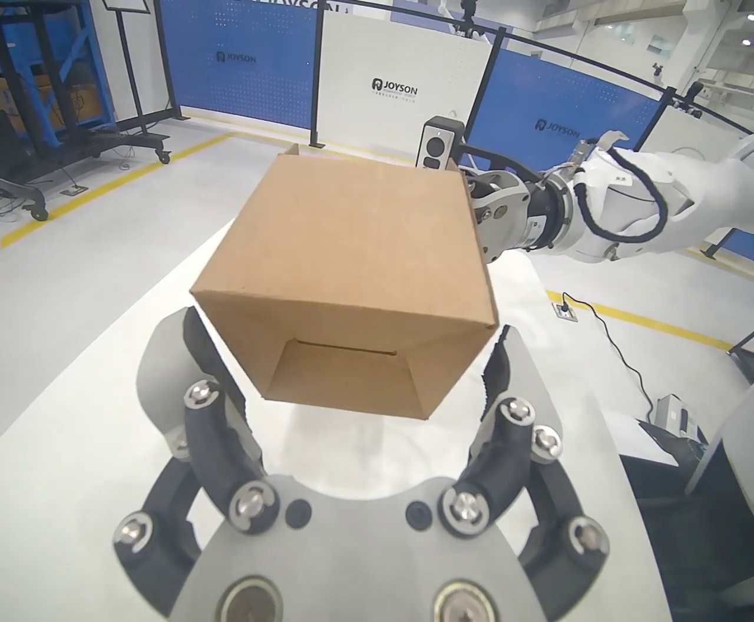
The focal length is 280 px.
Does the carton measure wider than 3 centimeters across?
yep
